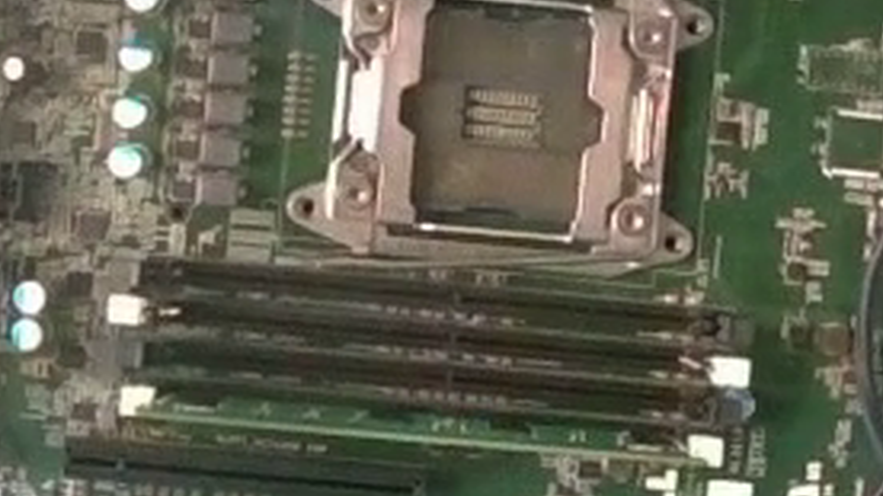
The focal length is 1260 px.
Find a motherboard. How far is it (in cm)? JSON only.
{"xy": [395, 145], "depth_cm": 31.7}
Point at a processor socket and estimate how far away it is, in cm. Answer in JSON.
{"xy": [503, 97], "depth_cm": 32.4}
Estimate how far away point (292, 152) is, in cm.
32.5
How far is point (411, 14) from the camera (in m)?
0.318
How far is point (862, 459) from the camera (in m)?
0.329
